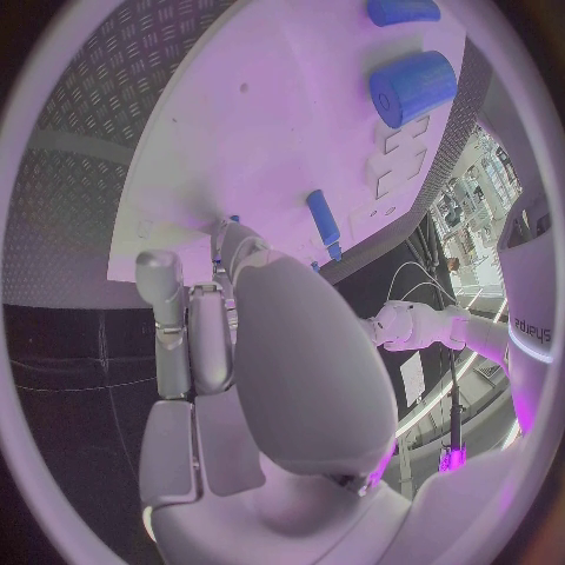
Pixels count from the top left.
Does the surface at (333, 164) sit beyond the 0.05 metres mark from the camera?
yes
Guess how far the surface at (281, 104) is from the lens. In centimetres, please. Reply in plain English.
Measured from the camera, the surface at (281, 104) is 6.8 centimetres away.
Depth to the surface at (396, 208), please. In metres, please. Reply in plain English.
Along the camera's viewing axis, the surface at (396, 208) is 0.241 metres out.
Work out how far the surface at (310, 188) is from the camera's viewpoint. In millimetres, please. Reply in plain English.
The camera sees the surface at (310, 188) at a depth of 136 millimetres.
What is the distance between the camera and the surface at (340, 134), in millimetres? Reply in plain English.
The camera sees the surface at (340, 134) at a depth of 94 millimetres.
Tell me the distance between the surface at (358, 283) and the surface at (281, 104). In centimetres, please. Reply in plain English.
The straight-line distance between the surface at (358, 283) and the surface at (281, 104) is 84.8 centimetres.
